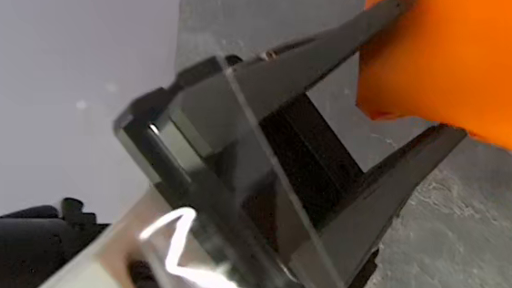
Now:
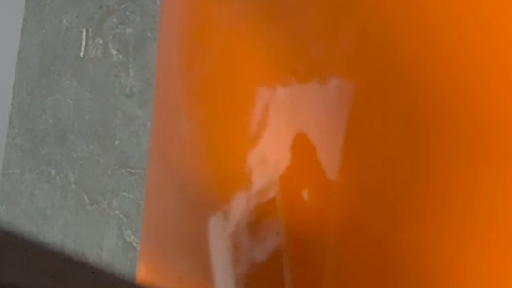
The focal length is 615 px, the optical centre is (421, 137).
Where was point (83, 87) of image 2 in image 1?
out of view
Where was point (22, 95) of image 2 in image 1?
out of view
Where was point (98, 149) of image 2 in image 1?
[263, 19]
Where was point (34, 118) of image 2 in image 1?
[202, 4]
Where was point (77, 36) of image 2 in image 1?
out of view
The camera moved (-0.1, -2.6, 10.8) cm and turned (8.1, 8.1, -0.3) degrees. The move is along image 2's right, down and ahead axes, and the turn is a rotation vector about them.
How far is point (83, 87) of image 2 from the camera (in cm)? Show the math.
In image 1: out of view, so can't triangulate
Estimated depth ≈ 38.4 cm
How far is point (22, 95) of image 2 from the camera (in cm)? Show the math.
In image 1: out of view, so can't triangulate
Estimated depth ≈ 49.2 cm
